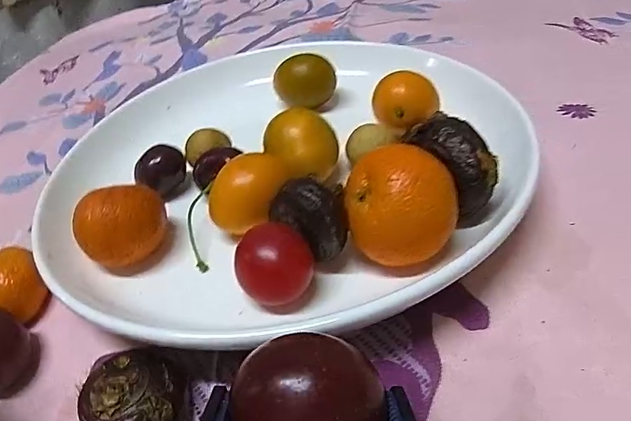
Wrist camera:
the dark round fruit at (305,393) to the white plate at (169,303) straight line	107 mm
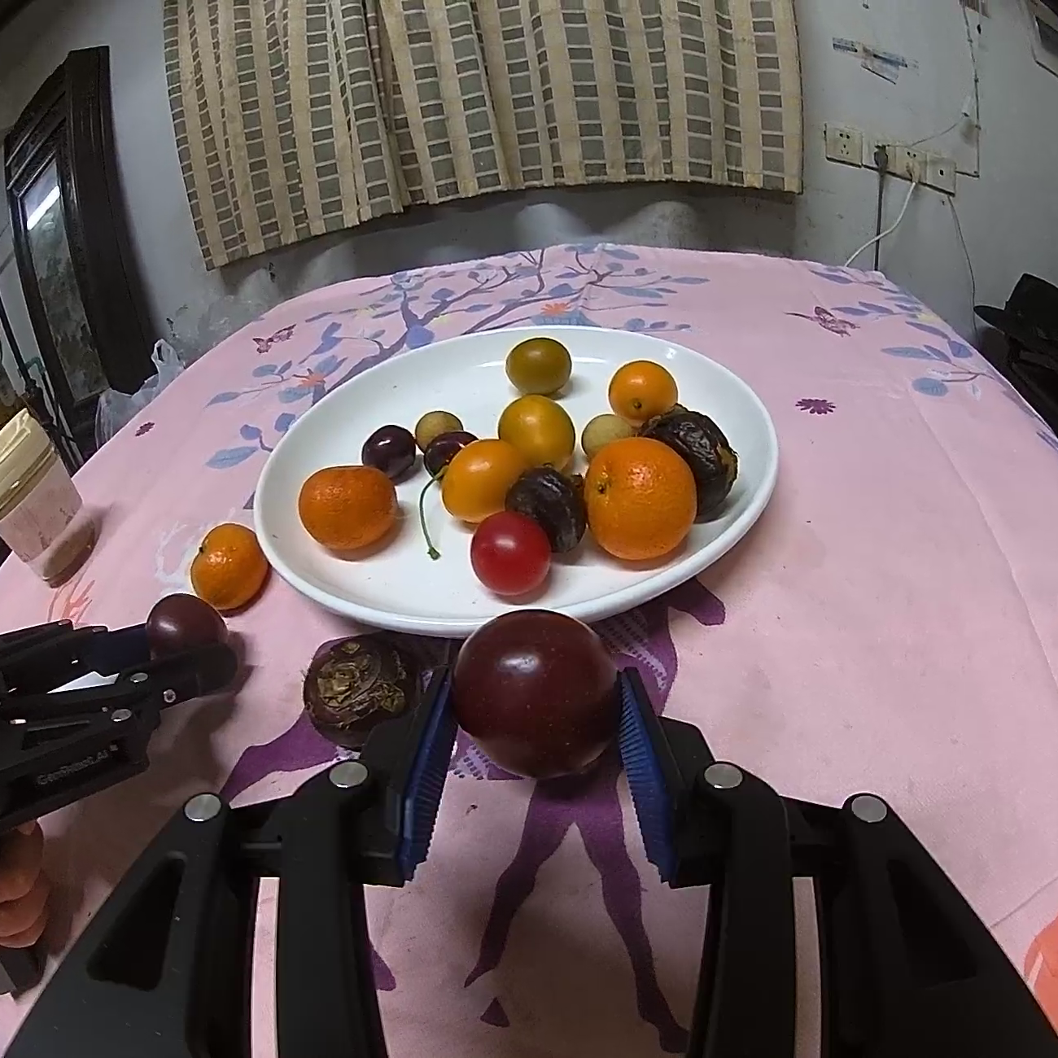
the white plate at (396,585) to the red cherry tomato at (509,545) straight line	57 mm
